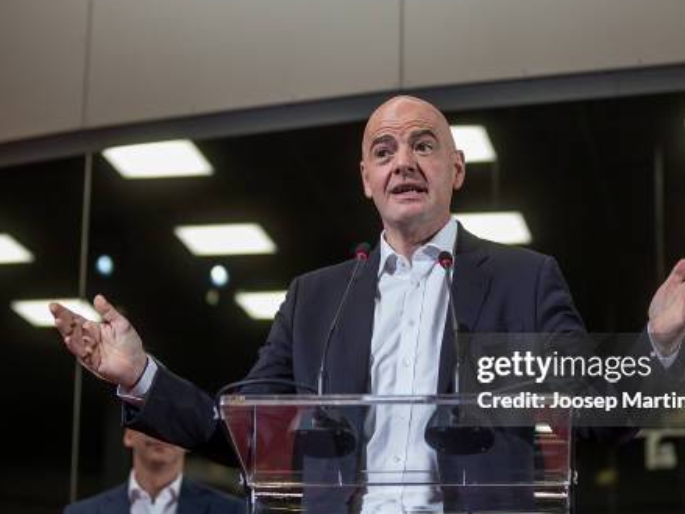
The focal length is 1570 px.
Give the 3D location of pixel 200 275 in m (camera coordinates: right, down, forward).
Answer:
(-0.51, 0.07, 5.68)

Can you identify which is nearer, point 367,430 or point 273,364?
point 367,430

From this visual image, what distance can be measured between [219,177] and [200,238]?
0.86 feet

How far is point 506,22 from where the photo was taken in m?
5.74

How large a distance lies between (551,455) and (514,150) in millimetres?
3234

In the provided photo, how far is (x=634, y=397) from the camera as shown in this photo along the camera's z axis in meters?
4.06

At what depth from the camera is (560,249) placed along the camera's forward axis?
5.49 m

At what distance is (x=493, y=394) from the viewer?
2725 mm

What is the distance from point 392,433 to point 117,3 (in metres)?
3.73

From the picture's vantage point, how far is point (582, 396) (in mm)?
3433

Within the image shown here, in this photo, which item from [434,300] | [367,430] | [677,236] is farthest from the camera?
[677,236]

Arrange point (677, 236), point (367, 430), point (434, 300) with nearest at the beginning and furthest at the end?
point (367, 430), point (434, 300), point (677, 236)

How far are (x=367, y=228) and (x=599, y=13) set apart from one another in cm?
116

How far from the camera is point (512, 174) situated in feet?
18.5

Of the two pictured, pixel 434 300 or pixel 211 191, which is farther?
pixel 211 191

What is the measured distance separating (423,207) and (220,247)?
8.17ft

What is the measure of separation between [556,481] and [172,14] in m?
3.78

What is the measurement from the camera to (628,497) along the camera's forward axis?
5228 mm

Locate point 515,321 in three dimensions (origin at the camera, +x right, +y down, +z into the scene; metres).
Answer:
(0.35, 0.13, 3.17)

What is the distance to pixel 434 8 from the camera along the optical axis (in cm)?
578

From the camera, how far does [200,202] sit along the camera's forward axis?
579 centimetres

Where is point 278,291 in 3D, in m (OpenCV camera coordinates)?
(-0.23, 0.12, 5.58)
